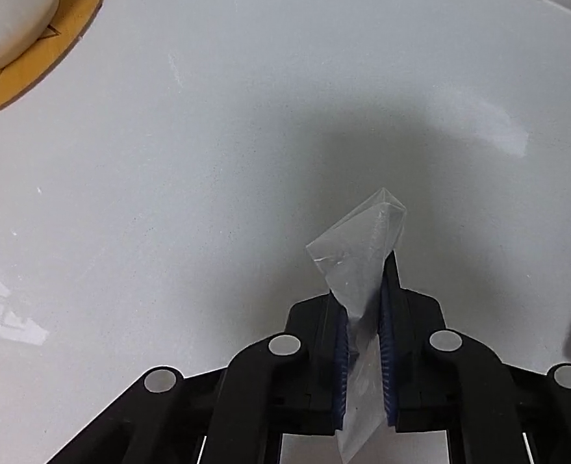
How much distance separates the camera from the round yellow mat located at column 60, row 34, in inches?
around 10.1 inches
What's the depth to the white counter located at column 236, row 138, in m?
around 0.212 meters
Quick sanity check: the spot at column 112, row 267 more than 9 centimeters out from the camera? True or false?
true
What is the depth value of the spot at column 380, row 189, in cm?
around 19.3 centimeters
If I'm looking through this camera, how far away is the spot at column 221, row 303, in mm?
around 186 millimeters
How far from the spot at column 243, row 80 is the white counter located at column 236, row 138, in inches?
around 1.6 inches
